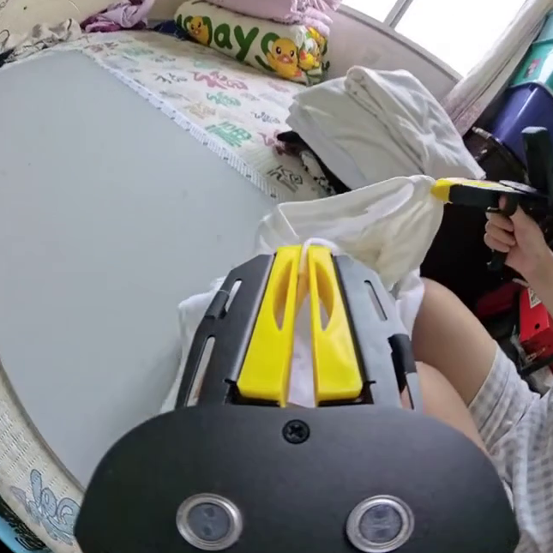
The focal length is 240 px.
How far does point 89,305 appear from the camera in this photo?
22.9cm

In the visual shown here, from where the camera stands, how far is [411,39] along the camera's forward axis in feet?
3.085

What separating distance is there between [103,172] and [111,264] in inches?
7.06

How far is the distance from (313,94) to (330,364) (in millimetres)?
564

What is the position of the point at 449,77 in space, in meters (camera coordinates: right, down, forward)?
(1.058, -1.209, 0.899)

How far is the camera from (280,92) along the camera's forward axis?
0.860 meters

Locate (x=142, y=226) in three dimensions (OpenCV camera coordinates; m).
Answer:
(-0.184, -0.062, 0.300)

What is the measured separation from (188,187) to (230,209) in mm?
81

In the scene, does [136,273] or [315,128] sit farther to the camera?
[315,128]

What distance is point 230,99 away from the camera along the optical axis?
2.072 feet

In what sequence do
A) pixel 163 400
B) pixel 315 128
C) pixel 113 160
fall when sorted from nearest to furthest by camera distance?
pixel 163 400 → pixel 113 160 → pixel 315 128

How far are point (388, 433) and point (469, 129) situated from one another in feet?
5.219

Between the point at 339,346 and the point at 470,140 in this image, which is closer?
the point at 339,346

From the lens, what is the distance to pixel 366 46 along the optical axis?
3.386ft

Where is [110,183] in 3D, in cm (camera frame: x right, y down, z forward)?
(-26.6, -13.5, 31.2)

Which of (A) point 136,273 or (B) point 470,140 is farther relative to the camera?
(B) point 470,140

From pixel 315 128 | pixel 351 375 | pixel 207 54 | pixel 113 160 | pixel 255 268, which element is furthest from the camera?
pixel 207 54

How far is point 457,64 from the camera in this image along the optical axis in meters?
0.879

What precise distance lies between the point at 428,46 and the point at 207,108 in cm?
164.6

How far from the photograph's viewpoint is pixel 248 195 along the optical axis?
399 mm

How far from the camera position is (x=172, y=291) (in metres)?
0.276

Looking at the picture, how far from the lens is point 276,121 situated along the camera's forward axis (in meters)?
0.648

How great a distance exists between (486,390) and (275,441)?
0.438 metres
